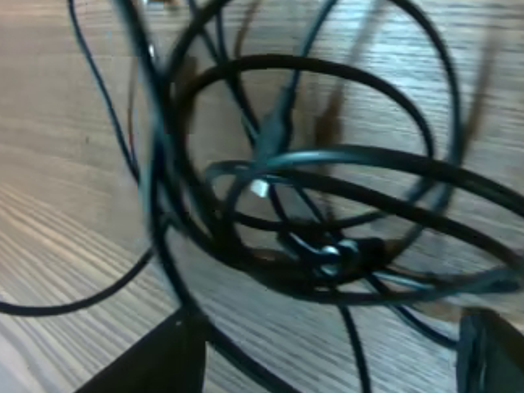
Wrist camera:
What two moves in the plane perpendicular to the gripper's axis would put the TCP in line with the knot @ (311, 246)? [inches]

Go 0.4 inches left and 1.8 inches down.

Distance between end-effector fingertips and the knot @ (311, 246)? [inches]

Something like 4.0 inches.

